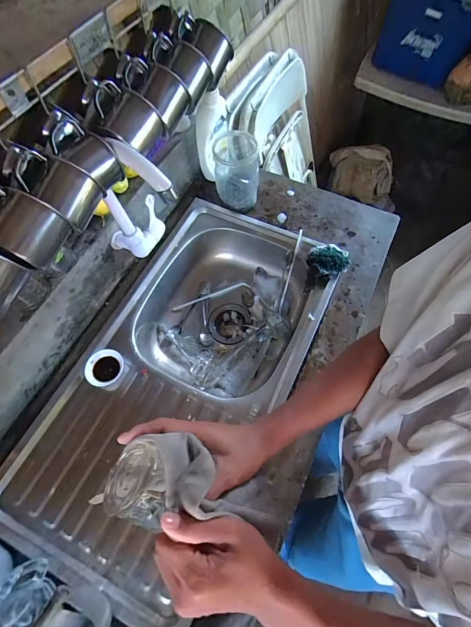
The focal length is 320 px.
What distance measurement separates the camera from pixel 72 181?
377 mm

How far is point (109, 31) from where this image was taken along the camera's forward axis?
1.317 feet

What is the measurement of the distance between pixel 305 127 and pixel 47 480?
128.7 centimetres

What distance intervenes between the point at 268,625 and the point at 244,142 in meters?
0.799

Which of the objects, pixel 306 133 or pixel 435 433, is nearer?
pixel 435 433

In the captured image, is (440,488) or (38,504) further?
(38,504)

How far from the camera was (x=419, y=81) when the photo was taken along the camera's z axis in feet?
4.534

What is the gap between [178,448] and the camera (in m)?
0.314

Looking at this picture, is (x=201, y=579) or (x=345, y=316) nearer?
(x=201, y=579)

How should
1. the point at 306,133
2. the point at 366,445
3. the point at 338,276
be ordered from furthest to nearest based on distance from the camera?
the point at 306,133 > the point at 338,276 > the point at 366,445

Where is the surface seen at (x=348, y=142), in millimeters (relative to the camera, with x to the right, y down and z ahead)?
(685, -1029, 1869)

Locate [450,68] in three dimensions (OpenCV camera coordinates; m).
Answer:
(0.938, -1.064, 1.319)

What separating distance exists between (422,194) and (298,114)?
102.6 centimetres

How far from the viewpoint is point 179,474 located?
300mm

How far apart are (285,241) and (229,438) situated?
1.653 feet

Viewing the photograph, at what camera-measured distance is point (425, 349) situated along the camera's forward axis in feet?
0.993

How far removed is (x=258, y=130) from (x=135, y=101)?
3.085 feet

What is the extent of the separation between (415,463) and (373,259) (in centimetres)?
52.4

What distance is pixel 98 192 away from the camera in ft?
1.310

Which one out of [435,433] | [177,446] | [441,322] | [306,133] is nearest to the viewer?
[435,433]

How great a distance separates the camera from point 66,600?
40.9 cm

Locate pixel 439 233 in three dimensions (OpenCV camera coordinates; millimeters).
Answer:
(1252, -487, 1846)

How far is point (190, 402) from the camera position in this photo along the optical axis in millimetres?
602
